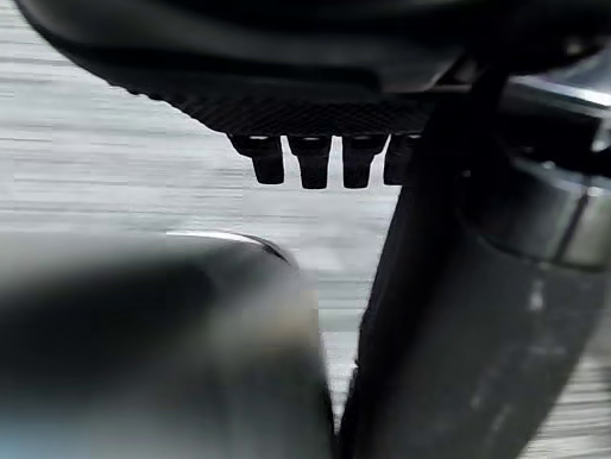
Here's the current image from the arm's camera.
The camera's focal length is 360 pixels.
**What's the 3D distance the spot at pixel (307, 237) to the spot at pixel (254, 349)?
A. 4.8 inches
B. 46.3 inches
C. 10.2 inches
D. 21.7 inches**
D

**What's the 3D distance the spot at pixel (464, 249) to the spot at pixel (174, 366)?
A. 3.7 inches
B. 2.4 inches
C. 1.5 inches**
B

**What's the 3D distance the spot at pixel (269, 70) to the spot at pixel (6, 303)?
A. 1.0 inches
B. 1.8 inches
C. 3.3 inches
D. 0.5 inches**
C

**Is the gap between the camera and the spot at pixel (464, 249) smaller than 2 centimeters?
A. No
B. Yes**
A

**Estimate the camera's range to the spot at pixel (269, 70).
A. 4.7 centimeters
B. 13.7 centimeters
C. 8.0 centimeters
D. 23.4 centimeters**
A

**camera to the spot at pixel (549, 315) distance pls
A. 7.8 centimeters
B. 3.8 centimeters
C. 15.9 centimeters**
B

